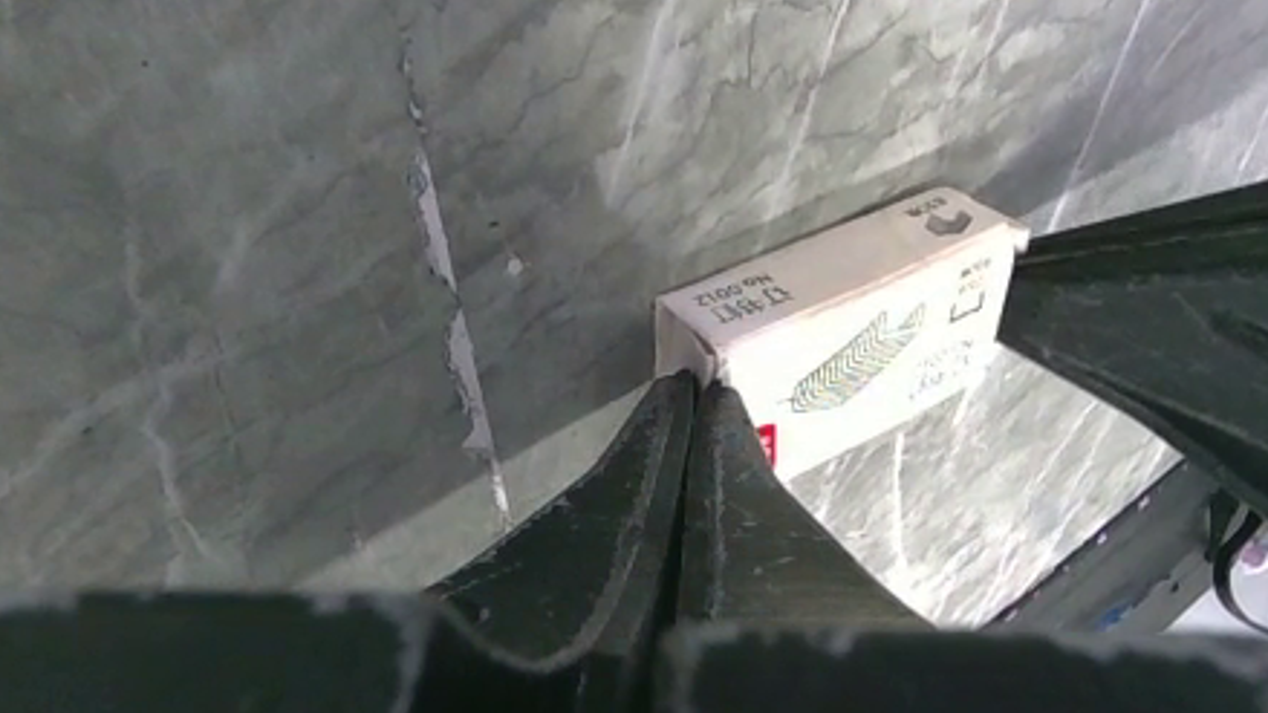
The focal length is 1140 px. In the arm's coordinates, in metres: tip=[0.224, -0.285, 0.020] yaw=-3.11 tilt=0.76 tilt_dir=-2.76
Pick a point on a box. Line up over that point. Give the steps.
Box: at (853, 327)
Going straight down, the gripper lands at: (651, 364)
Error right in the image ~ 0.023 m
Error up in the image ~ 0.003 m
Image right, in the arm's axes = (cos(yaw), sin(yaw)) = (cos(-3.11), sin(-3.11)) = (-1.000, -0.032)
Image up, in the arm's axes = (-sin(yaw), cos(yaw)) = (0.032, -1.000)
Move = error right * image right + error up * image up = 0.023 * (-1.000, -0.032) + 0.003 * (0.032, -1.000) = (-0.023, -0.004) m
Goal = tip + move = (0.224, -0.285) + (-0.023, -0.004) = (0.201, -0.289) m
Distance to move = sqrt((-0.023)**2 + (-0.004)**2) = 0.023 m
Lined up before moving (within 0.02 m)? 0.023 >= 0.02, so no
